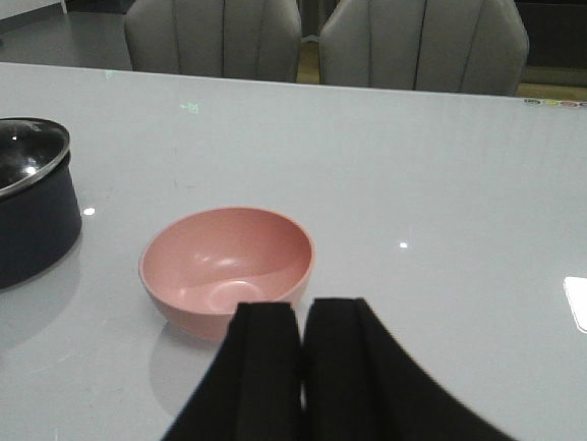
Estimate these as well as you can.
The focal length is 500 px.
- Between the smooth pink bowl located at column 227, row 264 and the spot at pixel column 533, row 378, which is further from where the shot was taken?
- The smooth pink bowl located at column 227, row 264 is further.
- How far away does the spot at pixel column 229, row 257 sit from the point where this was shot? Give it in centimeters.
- It's roughly 44.5 cm from the lens.
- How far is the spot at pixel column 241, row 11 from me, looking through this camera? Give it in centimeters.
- Approximately 131.2 cm.
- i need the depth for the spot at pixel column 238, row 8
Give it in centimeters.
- The camera is 131.3 cm from the spot at pixel column 238, row 8.
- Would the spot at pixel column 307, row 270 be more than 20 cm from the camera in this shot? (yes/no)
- Yes.
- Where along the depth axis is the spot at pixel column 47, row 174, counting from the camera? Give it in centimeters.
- It's 42.1 cm away.
